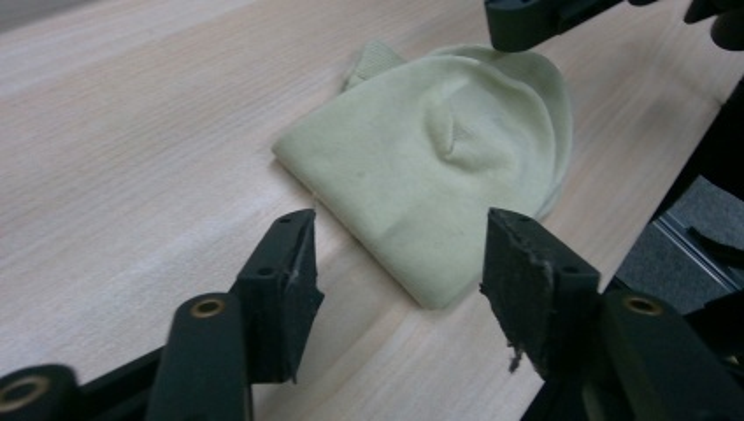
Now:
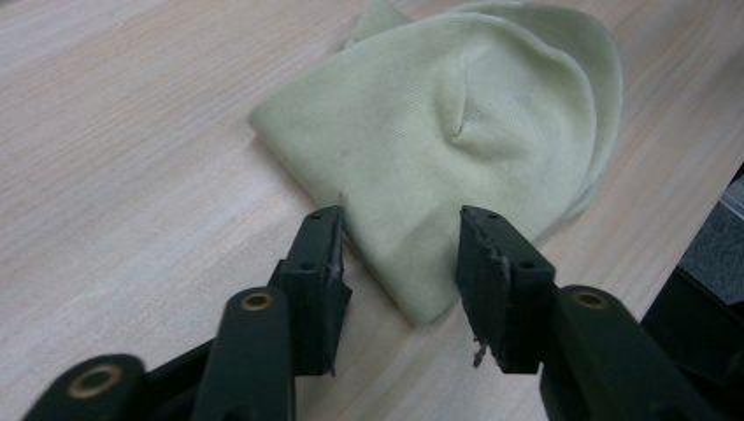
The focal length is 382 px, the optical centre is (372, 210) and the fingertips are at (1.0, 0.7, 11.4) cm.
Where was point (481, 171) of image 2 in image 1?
[472, 180]
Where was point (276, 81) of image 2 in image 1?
[294, 98]
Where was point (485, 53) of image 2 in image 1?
[462, 86]
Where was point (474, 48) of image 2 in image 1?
[453, 82]
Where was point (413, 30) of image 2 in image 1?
[404, 71]
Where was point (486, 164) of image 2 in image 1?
[475, 174]
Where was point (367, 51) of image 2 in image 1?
[370, 90]
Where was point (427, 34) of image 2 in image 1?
[415, 73]
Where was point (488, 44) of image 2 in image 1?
[463, 79]
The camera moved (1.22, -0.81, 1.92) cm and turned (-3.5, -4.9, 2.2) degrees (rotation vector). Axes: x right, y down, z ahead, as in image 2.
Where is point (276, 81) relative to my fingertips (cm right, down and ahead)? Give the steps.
Same point in image 1: (294, 98)
Lens distortion: small
With the camera's turn undone = (294, 98) rotated by (3.5, 4.9, -2.2) degrees = (322, 76)
Disparity in x = 322 - 276 = 46 px
Pixels from centre = 322 - 372 = -50 px
Depth = (focal length × move right - pixels from centre × move ahead) / disparity = (382 × 1.22 - (-50) × 1.92) / 46 = (466.04 - (-96)) / 46 = 562.04 / 46 = 12.2 cm
Right of the camera = (x - centre x) × depth / focal length = (276 - 372) × 12.2 / 382 = -3.1 cm
Down from the camera = (y - centre y) × depth / focal length = (81 - 210) × 12.2 / 382 = -4.1 cm
From the fingertips = (right, down, depth) - fingertips = (-3.1, -4.1, 12.2) - (1.0, 0.7, 11.4) = (-4.1, -4.8, 0.8) cm
Would closing now pinch that exact spot? no
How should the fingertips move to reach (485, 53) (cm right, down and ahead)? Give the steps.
Same point in image 1: (462, 86)
Lens distortion: small
With the camera's turn undone = (462, 86) rotated by (3.5, 4.9, -2.2) degrees = (494, 52)
Disparity in x = 494 - 485 = 9 px, too small to triangulate
Depth by eye ≈ 11.6 cm
Right of the camera = (x - centre x) × depth / focal length = (485 - 372) × 11.6 / 382 = 3.4 cm
Down from the camera = (y - centre y) × depth / focal length = (53 - 210) × 11.6 / 382 = -4.8 cm
From the fingertips = (right, down, depth) - fingertips = (3.4, -4.8, 11.6) - (1.0, 0.7, 11.4) = (2.4, -5.5, 0.2) cm
Would closing now pinch that exact spot? no
